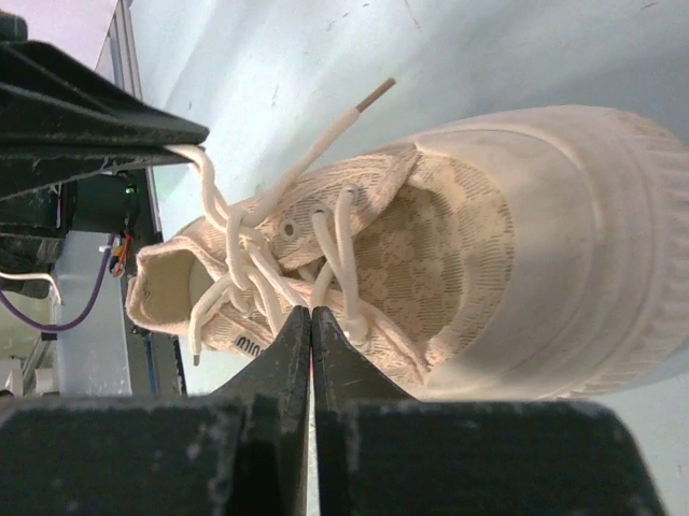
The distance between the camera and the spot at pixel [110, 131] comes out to 0.166 meters.
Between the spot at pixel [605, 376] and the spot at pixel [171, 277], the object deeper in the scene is the spot at pixel [171, 277].
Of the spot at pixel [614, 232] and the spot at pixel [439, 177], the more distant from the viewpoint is the spot at pixel [439, 177].
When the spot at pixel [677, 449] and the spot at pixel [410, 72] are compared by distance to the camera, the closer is the spot at pixel [677, 449].
